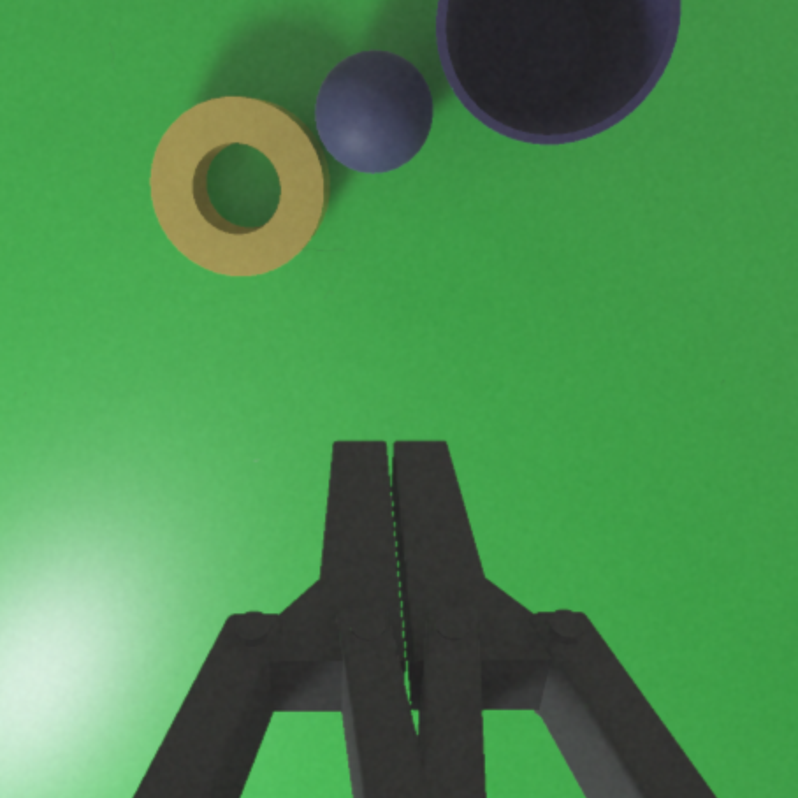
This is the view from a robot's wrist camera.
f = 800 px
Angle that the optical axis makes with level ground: 70°
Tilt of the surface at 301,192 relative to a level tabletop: 0°
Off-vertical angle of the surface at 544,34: 90°
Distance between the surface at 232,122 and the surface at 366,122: 2.0 inches
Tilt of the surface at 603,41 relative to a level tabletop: 84°
